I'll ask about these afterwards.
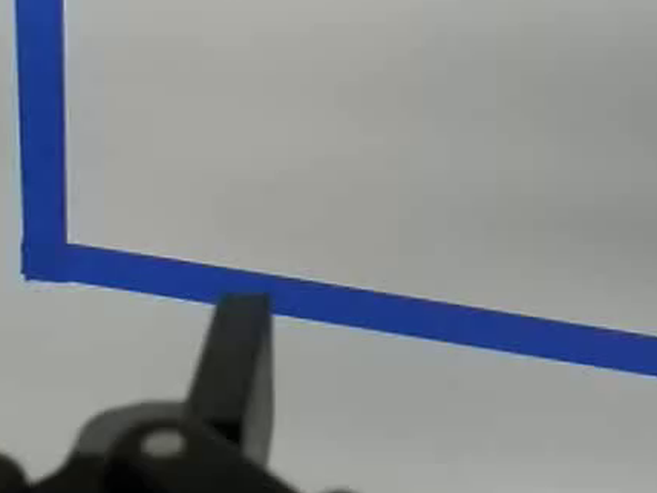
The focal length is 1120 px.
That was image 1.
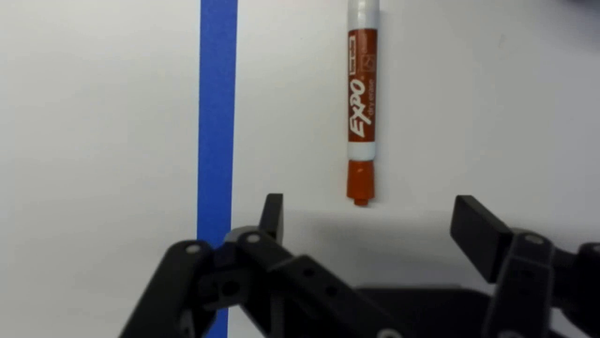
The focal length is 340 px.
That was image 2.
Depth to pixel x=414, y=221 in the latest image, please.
22.7 centimetres
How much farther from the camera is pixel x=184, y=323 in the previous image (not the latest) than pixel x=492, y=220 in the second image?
47.0 centimetres
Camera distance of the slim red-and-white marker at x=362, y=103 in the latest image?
20.9 centimetres
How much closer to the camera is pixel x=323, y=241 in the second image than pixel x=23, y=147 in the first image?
33.4 centimetres
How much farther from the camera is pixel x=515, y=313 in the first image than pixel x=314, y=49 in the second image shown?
34.6 centimetres
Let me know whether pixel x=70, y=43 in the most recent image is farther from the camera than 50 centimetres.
No
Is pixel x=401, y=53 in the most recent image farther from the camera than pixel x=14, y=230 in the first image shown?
No
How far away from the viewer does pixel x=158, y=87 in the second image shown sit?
22.8 centimetres
